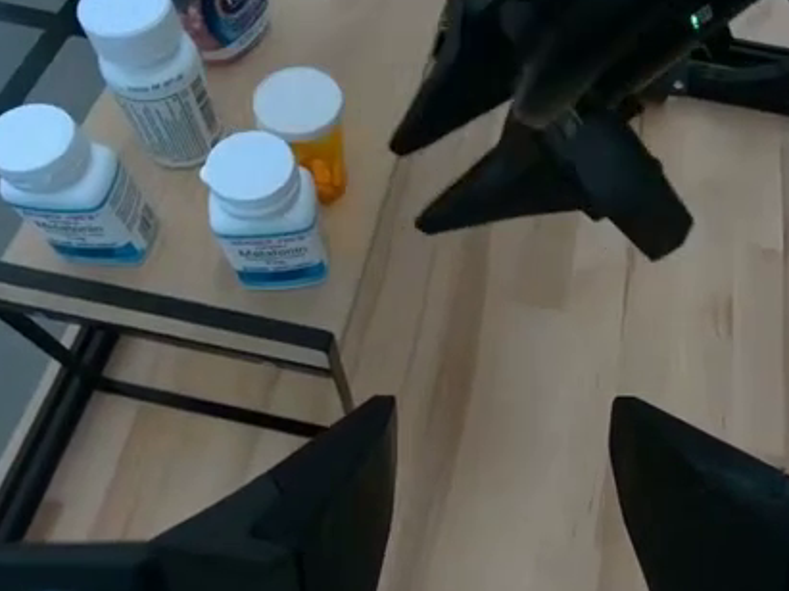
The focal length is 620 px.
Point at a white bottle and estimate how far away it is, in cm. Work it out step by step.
Position in the image: (152, 68)
Opposite edges: (113, 91), (194, 48)
Span in the image = √((194 − 113)² + (91 − 48)²) = 92 px
Physical span ≈ 4.7 cm
Depth = focal length × physical span ÷ span in the image = 620 × 4.7 ÷ 92 = 31.7 cm
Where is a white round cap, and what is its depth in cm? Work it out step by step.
Position in the image: (296, 96)
Opposite edges: (254, 104), (342, 104)
Span in the image = 342 − 254 = 88 px
Physical span ≈ 4.5 cm
Depth = focal length × physical span ÷ span in the image = 620 × 4.5 ÷ 88 = 31.7 cm
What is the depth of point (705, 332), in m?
0.513
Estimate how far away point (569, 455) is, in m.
0.463
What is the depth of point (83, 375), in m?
0.449
